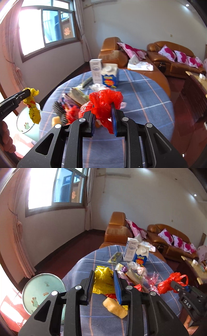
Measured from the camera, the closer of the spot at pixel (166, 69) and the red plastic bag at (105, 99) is the red plastic bag at (105, 99).
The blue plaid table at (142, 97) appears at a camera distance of 302 millimetres.
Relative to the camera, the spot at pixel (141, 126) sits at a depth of 66 millimetres.
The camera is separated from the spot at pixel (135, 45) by 2147 millimetres.
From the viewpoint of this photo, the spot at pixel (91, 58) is 2713 millimetres away.
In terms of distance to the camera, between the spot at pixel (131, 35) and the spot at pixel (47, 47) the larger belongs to the spot at pixel (131, 35).
